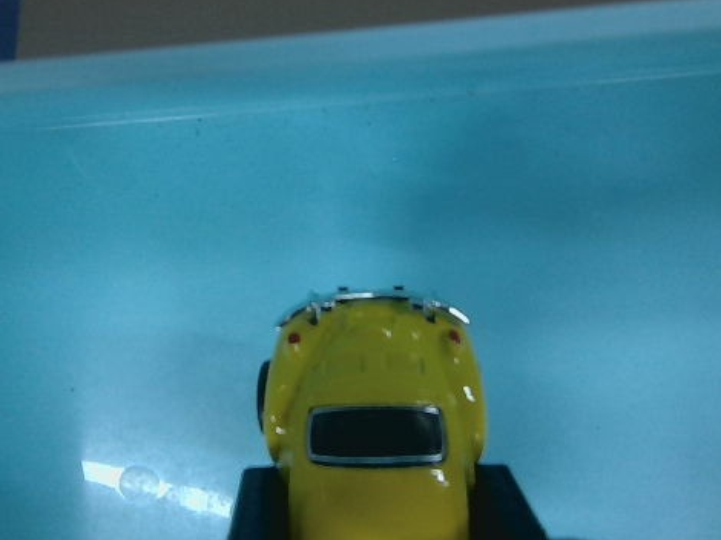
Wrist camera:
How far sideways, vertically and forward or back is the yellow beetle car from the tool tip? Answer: Left 0.2 cm, up 1.6 cm and back 2.1 cm.
